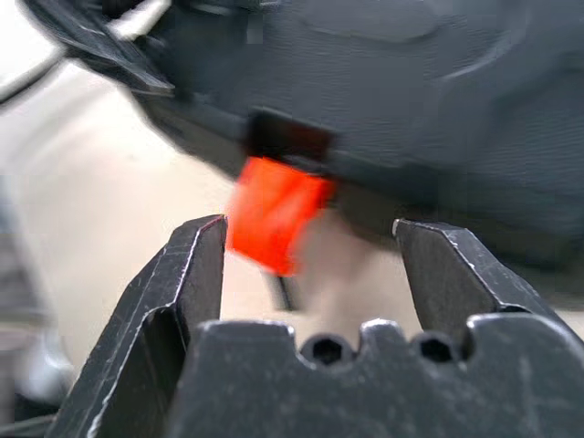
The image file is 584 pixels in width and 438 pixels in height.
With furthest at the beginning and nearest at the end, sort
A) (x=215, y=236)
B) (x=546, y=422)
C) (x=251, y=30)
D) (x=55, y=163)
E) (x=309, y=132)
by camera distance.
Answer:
(x=55, y=163)
(x=251, y=30)
(x=309, y=132)
(x=215, y=236)
(x=546, y=422)

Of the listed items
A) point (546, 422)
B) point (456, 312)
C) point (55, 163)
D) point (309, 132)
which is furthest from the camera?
point (55, 163)

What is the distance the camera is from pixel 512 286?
6.3cm

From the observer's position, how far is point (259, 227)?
12.6 centimetres

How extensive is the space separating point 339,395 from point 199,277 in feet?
0.12

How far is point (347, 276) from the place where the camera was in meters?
0.14

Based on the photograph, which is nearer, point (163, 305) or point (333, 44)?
point (163, 305)

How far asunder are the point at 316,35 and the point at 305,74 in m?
0.02

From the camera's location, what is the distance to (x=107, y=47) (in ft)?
0.42

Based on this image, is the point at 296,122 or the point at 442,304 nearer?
the point at 442,304

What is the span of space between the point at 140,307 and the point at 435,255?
0.204 feet

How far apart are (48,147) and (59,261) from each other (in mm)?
93

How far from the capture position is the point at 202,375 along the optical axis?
0.05 m

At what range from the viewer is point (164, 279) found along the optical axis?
2.60 inches

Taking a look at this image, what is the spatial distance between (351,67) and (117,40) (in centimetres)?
8.7

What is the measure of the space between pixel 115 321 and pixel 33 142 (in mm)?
249

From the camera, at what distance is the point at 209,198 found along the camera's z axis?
17.9cm

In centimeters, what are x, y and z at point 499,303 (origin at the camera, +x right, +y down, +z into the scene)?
(3.6, 1.5, 6.1)

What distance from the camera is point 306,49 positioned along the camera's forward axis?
0.457 ft

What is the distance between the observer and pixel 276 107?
13.2 centimetres

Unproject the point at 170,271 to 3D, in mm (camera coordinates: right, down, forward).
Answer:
(-22, 10, 68)

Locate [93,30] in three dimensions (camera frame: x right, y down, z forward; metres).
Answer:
(-0.071, -0.068, 0.130)

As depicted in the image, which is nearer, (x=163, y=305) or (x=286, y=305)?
(x=163, y=305)
